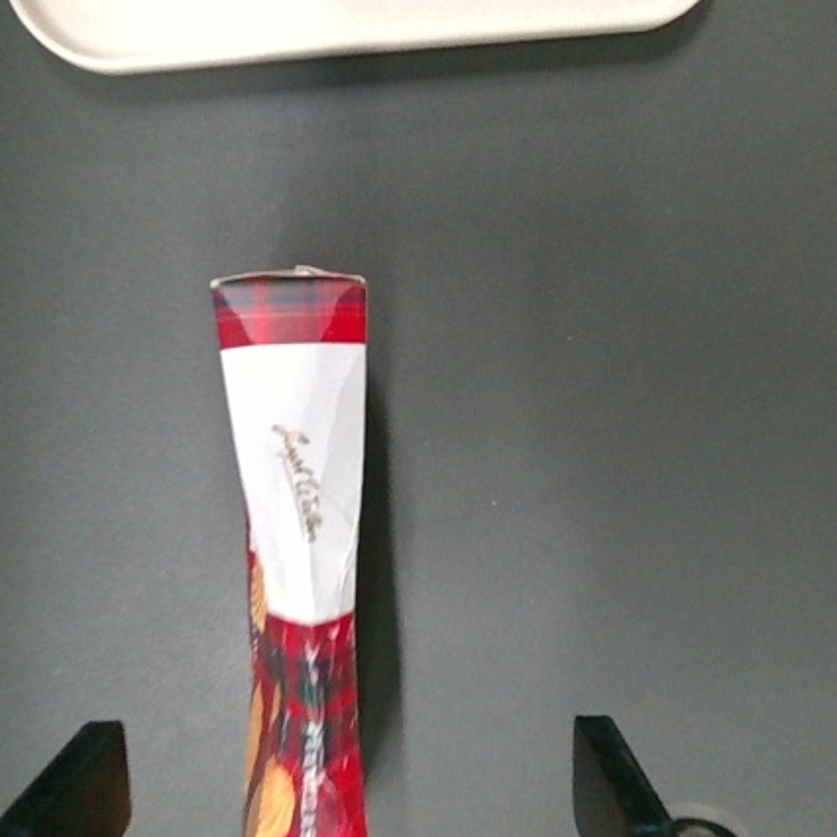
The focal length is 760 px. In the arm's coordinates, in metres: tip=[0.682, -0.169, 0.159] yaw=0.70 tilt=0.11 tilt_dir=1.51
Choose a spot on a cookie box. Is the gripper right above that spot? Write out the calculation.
Cookie box: at (297, 647)
Where the gripper would land: (343, 665)
Offset right in the picture ≈ -0.012 m
Offset up in the picture ≈ 0.006 m
Picture right, in the arm's axes = (cos(yaw), sin(yaw)) = (cos(0.70), sin(0.70)) = (0.765, 0.644)
Picture up, in the arm's axes = (-sin(yaw), cos(yaw)) = (-0.644, 0.765)
Move = offset right * picture right + offset up * picture up = -0.012 * (0.765, 0.644) + 0.006 * (-0.644, 0.765) = (-0.013, -0.003) m
Target = tip + move = (0.682, -0.169) + (-0.013, -0.003) = (0.669, -0.172) m
Distance to move = sqrt((-0.013)^2 + (-0.003)^2) = 0.013 m
Lined up (within 0.02 m)? 0.013 < 0.02, so yes
